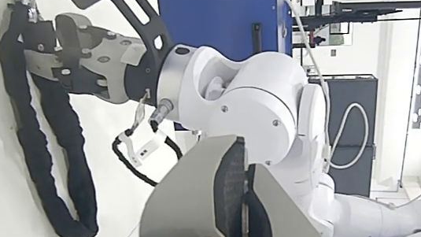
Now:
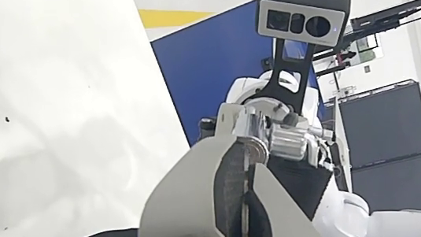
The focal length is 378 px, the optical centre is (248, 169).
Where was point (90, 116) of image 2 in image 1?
hidden
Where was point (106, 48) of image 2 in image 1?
out of view
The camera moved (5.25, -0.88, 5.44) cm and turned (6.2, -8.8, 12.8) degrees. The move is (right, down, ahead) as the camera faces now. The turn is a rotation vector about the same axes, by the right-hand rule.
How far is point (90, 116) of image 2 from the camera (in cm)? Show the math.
In image 1: hidden, so can't triangulate
Depth by eye ≈ 50.1 cm
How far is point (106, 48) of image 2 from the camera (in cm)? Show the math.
In image 1: out of view, so can't triangulate
Depth by eye ≈ 57.3 cm
